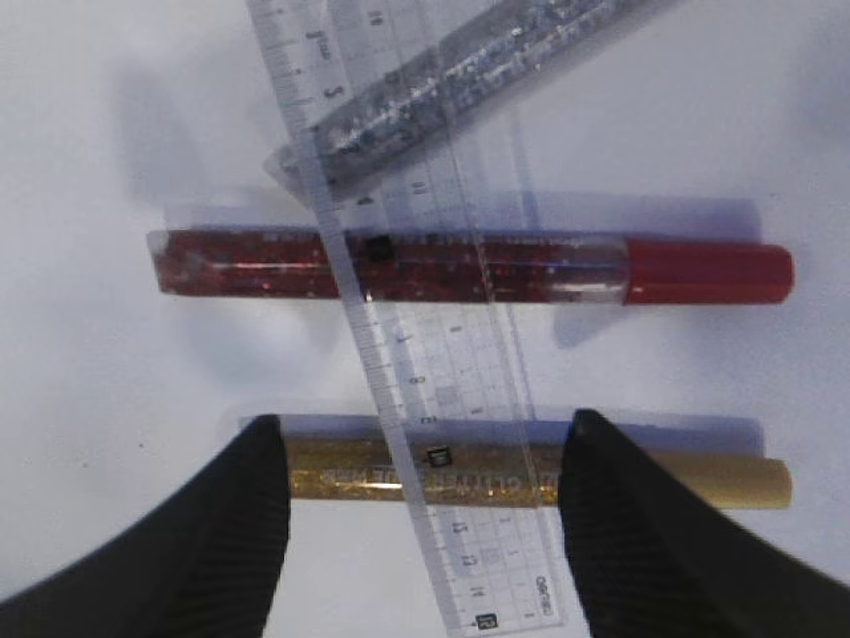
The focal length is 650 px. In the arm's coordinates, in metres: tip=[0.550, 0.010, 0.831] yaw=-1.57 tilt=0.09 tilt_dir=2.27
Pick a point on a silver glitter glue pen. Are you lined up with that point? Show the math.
Silver glitter glue pen: pixel (465, 73)
Spot straight below the gripper: (426, 353)
Error right in the picture ≈ 0.006 m
Error up in the picture ≈ 0.059 m
Picture right, in the arm's axes = (cos(yaw), sin(yaw)) = (cos(-1.57), sin(-1.57)) = (0.001, -1.000)
Picture up, in the arm's axes = (-sin(yaw), cos(yaw)) = (1.000, 0.001)
Move = error right × picture right + error up × picture up = 0.006 × (0.001, -1.000) + 0.059 × (1.000, 0.001) = (0.059, -0.006) m
Target = tip + move = (0.550, 0.010) + (0.059, -0.006) = (0.609, 0.004) m
Length of the move = √(0.059² + (-0.006)²) = 0.059 m
Lined up (within 0.02 m)? 0.059 ≥ 0.02, so no
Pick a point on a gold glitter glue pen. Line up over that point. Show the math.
Gold glitter glue pen: pixel (531, 476)
Spot straight below the gripper: (426, 353)
Error right in the picture ≈ 0.025 m
Error up in the picture ≈ -0.030 m
Picture right, in the arm's axes = (cos(yaw), sin(yaw)) = (cos(-1.57), sin(-1.57)) = (0.001, -1.000)
Picture up, in the arm's axes = (-sin(yaw), cos(yaw)) = (1.000, 0.001)
Move = error right × picture right + error up × picture up = 0.025 × (0.001, -1.000) + (-0.030) × (1.000, 0.001) = (-0.030, -0.025) m
Target = tip + move = (0.550, 0.010) + (-0.030, -0.025) = (0.520, -0.015) m
Length of the move = √((-0.030)² + (-0.025)²) = 0.039 m
Lined up already (within 0.02 m)? 0.039 ≥ 0.02, so no
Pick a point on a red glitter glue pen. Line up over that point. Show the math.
Red glitter glue pen: pixel (465, 266)
Spot straight below the gripper: (426, 353)
Error right in the picture ≈ 0.007 m
Error up in the picture ≈ 0.022 m
Picture right, in the arm's axes = (cos(yaw), sin(yaw)) = (cos(-1.57), sin(-1.57)) = (0.001, -1.000)
Picture up, in the arm's axes = (-sin(yaw), cos(yaw)) = (1.000, 0.001)
Move = error right × picture right + error up × picture up = 0.007 × (0.001, -1.000) + 0.022 × (1.000, 0.001) = (0.022, -0.007) m
Target = tip + move = (0.550, 0.010) + (0.022, -0.007) = (0.572, 0.003) m
Length of the move = √(0.022² + (-0.007)²) = 0.023 m
Lined up already (within 0.02 m)? 0.023 ≥ 0.02, so no
